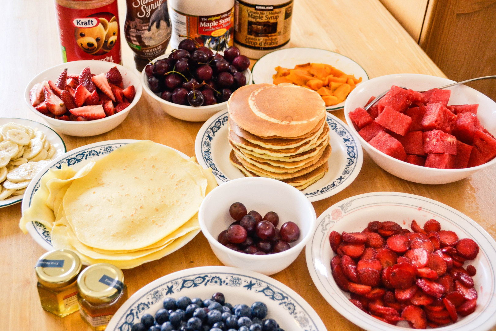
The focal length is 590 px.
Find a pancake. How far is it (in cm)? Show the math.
Pixel: (270, 106)
Edge pixels: (227, 106), (324, 112)
Apparent size = √((324 − 227)² + (112 − 106)²) = 97 px
Physical size ≈ 13.3 cm
Distance from the camera = focal length × physical size / apparent size = 590 × 13.3 / 97 = 80.9 cm
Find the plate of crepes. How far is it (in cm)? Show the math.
Pixel: (117, 202)
Edge pixels: (22, 211), (216, 186)
Apparent size = √((216 − 22)² + (211 − 186)²) = 196 px
Physical size ≈ 24.7 cm
Distance from the camera = focal length × physical size / apparent size = 590 × 24.7 / 196 = 74.4 cm
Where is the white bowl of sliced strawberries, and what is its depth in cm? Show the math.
Pixel: (84, 96)
Edge pixels: (26, 100), (140, 93)
Apparent size = √((140 − 26)² + (100 − 93)²) = 114 px
Physical size ≈ 17.1 cm
Distance from the camera = focal length × physical size / apparent size = 590 × 17.1 / 114 = 88.5 cm
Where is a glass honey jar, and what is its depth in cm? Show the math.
Pixel: (58, 281)
Edge pixels: (57, 249), (59, 316)
Apparent size = √((59 − 57)² + (316 − 249)²) = 67 px
Physical size ≈ 7.2 cm
Distance from the camera = focal length × physical size / apparent size = 590 × 7.2 / 67 = 63.4 cm
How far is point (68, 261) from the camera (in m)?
0.64
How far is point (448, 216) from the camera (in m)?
0.77
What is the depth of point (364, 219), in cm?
77.3
